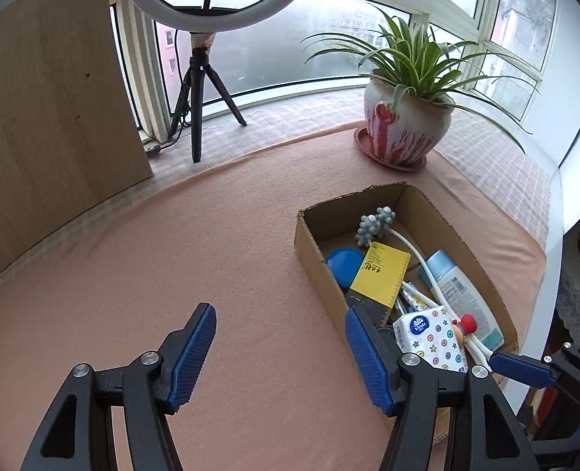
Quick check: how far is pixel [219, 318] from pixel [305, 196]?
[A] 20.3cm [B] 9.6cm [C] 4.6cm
[A]
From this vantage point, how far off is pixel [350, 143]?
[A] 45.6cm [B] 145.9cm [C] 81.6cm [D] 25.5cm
[A]
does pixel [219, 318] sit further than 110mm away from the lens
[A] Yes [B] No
[A]
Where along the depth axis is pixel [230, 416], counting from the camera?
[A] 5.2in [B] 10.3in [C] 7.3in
[C]
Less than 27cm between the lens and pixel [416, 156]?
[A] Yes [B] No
[B]
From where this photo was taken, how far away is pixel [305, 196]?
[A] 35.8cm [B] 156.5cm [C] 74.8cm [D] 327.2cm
[A]
